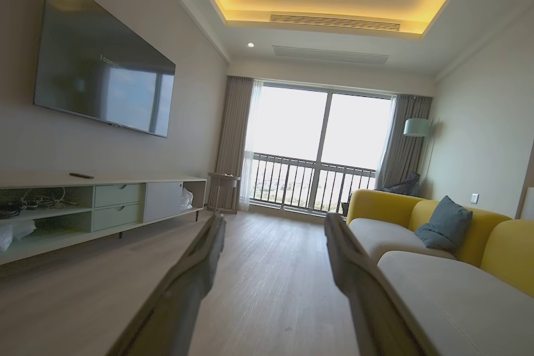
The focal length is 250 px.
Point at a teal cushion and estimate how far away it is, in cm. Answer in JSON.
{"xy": [441, 233], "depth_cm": 152.7}
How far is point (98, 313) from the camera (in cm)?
104.1
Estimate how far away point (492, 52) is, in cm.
206.3
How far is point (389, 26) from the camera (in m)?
2.68
